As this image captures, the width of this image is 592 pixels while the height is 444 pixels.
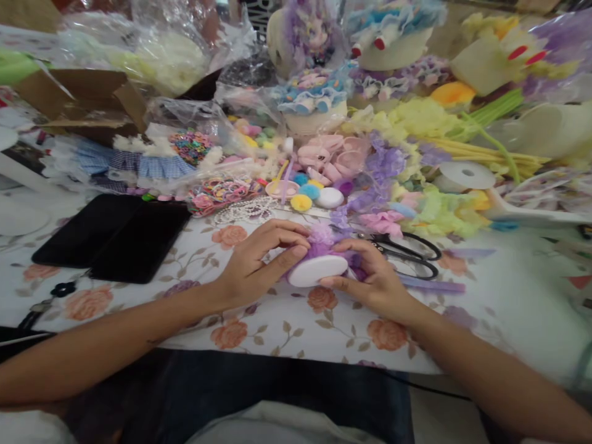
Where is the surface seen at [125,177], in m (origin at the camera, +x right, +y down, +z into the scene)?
(-0.267, -0.092, 0.310)

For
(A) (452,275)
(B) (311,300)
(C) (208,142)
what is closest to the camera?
(B) (311,300)

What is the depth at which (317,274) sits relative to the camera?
0.20 meters

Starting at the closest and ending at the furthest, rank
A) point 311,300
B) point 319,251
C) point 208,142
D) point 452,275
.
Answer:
point 319,251 < point 311,300 < point 452,275 < point 208,142

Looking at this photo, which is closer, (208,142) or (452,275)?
(452,275)

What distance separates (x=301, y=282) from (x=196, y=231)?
194 millimetres

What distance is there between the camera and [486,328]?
25.2 cm

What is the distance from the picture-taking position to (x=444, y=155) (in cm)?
30.2

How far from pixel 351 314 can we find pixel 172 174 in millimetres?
351

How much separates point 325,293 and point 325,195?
207 mm

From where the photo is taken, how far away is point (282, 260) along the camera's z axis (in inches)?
7.03

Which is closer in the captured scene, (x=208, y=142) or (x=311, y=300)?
(x=311, y=300)

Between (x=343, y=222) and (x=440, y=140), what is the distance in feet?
0.97

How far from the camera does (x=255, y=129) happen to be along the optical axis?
38.2 cm

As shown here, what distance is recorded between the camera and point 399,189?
0.32 m

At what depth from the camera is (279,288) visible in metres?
0.25

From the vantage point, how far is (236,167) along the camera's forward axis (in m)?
0.31

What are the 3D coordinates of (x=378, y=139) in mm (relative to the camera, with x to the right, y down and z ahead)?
(132, -176, 313)

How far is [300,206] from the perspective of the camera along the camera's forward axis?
320 millimetres

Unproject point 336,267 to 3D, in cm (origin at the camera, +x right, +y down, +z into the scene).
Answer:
(4.4, 6.5, 20.8)

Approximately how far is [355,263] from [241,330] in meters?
0.17

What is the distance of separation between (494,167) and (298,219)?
1.151ft

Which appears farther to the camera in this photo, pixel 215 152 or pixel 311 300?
pixel 215 152
